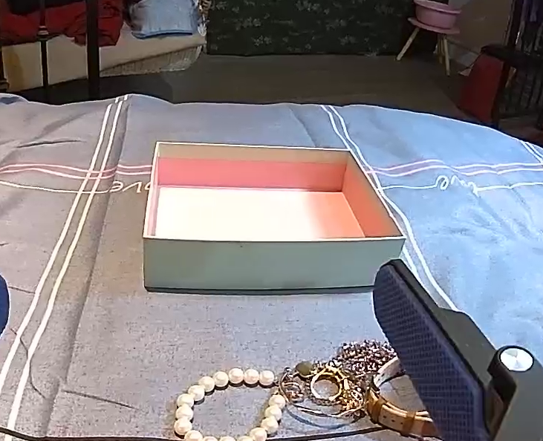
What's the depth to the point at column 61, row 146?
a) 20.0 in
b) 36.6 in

a

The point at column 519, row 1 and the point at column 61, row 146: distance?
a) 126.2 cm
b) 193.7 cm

b

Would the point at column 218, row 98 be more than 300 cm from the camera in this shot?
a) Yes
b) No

b

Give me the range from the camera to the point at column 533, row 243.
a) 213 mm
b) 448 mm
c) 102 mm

b

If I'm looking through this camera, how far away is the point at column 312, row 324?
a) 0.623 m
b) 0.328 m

b

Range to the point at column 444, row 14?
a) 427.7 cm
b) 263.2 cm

b

